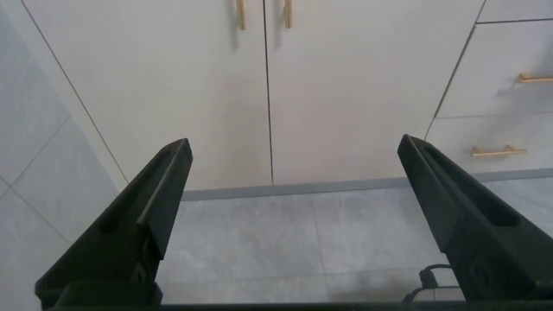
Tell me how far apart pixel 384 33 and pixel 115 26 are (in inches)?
19.82

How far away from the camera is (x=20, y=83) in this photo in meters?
0.49

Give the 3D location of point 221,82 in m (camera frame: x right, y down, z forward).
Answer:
(-0.114, -0.160, 0.600)

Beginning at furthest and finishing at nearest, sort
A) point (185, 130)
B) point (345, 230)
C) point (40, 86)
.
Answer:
point (345, 230) → point (185, 130) → point (40, 86)

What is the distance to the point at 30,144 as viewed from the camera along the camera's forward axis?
50.2 centimetres

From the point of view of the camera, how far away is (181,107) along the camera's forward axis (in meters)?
0.63

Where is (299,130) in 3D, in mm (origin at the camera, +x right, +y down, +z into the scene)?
(60, -70, 710)

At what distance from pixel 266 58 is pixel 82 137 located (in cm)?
46.2

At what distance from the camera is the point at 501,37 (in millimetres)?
580

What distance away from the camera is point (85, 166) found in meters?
0.65

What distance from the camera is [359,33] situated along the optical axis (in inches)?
21.63

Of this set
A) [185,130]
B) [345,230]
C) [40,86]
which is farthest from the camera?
[345,230]

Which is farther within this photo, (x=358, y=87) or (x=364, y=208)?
(x=364, y=208)

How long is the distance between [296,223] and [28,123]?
0.69 metres

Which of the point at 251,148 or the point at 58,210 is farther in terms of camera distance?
the point at 251,148

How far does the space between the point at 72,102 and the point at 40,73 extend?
0.08m

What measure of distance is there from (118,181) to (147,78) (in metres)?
0.35

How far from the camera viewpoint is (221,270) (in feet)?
2.57

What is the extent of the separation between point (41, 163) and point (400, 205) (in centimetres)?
94.6

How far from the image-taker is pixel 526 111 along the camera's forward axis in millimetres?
726

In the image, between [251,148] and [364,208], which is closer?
[251,148]

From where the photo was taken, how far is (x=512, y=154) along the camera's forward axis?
836 millimetres

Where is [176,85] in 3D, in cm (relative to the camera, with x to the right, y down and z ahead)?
(-20.8, -15.4, 59.6)
